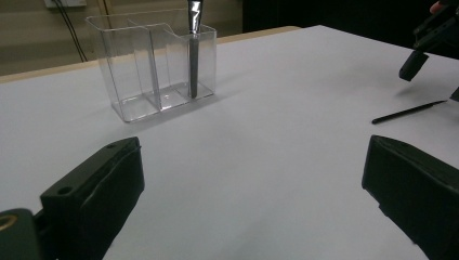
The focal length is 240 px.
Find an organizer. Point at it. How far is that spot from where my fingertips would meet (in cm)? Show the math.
Where the fingertips would meet: at (249, 145), depth ≈ 11.4 cm
Organizer: at (141, 40), depth ≈ 22.7 cm
Ahead = object depth − fingertip depth = 22.7 − 11.4 = 11.3 cm
Right of the fingertips ≈ -9.6 cm
Down from the fingertips ≈ -9.4 cm
Straight-line distance = √(ahead² + right² + down²) = √(11.3² + (-9.6)² + (-9.4)²) = 17.6 cm
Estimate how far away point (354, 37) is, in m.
0.599
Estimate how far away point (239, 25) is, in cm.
193.1
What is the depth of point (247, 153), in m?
0.236
